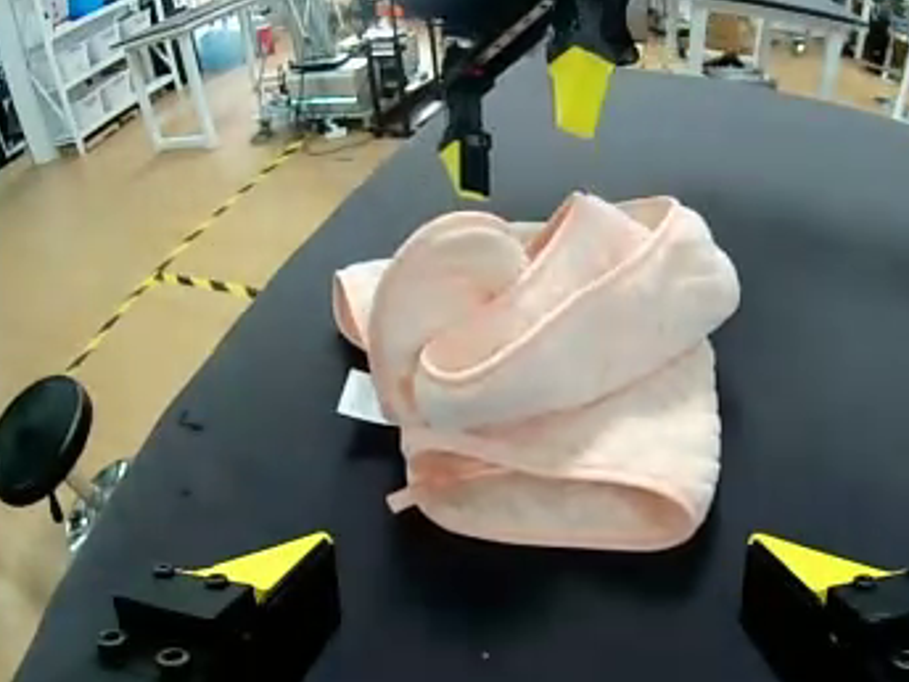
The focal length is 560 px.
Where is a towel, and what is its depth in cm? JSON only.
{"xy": [543, 358], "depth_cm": 23.9}
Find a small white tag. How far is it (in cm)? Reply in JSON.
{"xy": [360, 403], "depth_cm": 31.2}
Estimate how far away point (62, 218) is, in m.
2.155
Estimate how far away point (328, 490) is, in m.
0.284
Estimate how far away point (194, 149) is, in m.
2.509
